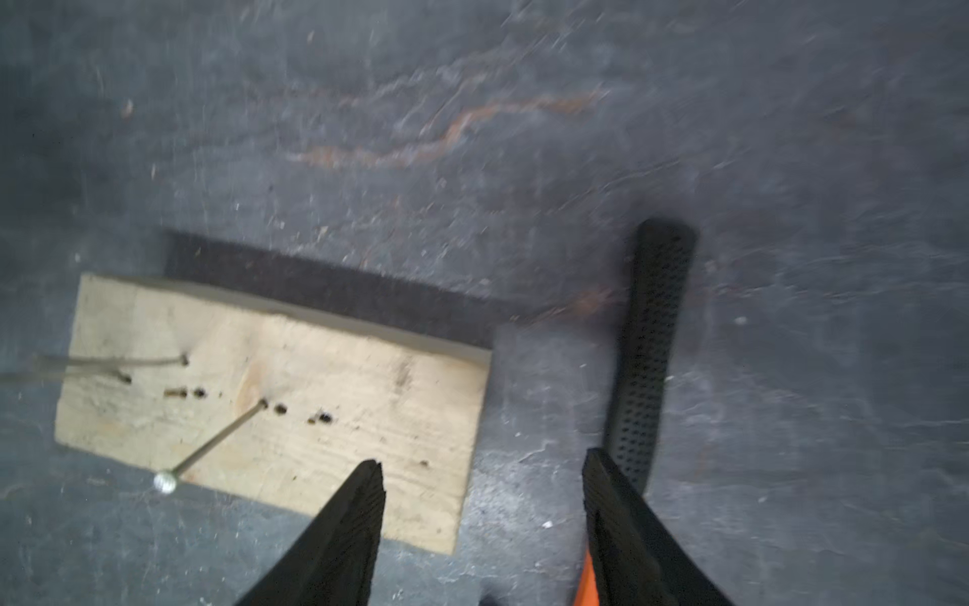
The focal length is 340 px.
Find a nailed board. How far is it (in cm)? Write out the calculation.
Location: (398, 386)
Edges: (126, 372), (472, 453)
Size in the image = √((472 − 126)² + (453 − 372)²) = 355 px
True size ≈ 17.0 cm
Distance = focal length × true size / size in the image = 340 × 17.0 / 355 = 16.3 cm
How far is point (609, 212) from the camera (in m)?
0.181
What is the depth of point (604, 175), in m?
0.181
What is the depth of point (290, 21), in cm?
19.6
